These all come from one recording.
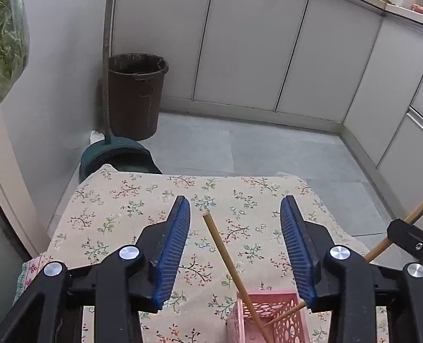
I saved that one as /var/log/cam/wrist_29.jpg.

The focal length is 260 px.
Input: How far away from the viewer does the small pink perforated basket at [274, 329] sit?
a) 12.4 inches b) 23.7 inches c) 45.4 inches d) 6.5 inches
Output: a
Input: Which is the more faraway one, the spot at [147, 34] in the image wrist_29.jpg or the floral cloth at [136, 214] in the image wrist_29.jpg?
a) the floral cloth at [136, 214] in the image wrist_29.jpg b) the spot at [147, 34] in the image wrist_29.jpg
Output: b
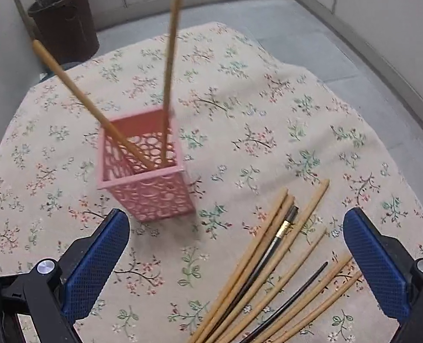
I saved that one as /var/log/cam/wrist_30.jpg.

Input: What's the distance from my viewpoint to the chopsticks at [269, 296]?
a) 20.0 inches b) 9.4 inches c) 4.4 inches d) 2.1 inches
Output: b
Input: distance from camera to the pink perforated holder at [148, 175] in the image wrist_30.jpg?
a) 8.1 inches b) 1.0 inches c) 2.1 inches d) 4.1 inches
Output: a
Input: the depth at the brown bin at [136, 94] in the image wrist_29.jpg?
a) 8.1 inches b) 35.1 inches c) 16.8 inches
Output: b
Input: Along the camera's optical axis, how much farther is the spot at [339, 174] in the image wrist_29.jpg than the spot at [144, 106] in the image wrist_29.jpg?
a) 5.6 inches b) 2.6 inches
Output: a
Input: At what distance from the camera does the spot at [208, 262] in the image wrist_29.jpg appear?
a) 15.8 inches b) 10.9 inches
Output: a
